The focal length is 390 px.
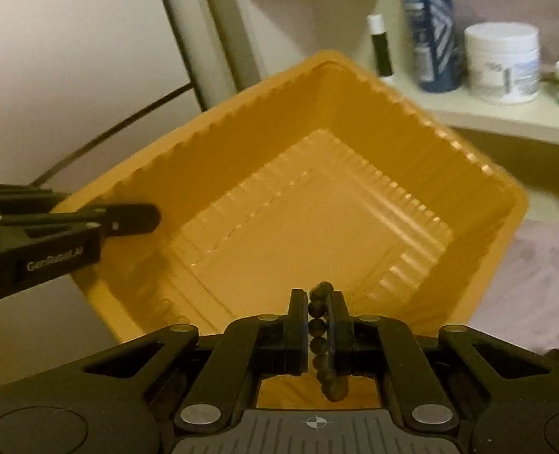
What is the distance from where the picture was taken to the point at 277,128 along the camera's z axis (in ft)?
0.97

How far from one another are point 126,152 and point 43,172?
0.13 m

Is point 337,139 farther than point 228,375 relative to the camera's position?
Yes

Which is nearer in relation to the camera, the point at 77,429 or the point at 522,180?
the point at 77,429

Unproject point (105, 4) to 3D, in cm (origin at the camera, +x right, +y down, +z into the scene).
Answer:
(-23.9, -29.1, 43.3)

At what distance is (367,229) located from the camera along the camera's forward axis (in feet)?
0.96

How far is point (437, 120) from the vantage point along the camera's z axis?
0.28m

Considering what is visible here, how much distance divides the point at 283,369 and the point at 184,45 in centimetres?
55.8

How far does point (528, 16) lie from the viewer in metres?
0.24

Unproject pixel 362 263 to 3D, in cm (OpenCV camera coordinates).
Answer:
(5.8, 2.6, 27.7)

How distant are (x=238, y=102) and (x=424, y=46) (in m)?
0.17

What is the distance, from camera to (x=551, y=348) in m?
0.20

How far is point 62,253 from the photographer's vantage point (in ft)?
0.50

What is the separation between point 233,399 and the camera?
6.3 cm

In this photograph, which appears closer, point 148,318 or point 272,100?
point 148,318

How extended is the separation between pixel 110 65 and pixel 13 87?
0.454ft

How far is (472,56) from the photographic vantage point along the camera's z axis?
0.862 feet

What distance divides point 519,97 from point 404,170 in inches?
4.40

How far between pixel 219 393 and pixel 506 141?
376 millimetres

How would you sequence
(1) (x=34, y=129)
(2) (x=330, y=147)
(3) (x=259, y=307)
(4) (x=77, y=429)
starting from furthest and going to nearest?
1. (1) (x=34, y=129)
2. (2) (x=330, y=147)
3. (3) (x=259, y=307)
4. (4) (x=77, y=429)

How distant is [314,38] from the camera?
0.42 m

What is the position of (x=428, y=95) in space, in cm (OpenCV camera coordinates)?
(12.5, -11.1, 30.6)

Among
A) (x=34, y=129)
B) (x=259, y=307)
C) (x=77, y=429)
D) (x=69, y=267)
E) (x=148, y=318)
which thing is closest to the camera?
(x=77, y=429)
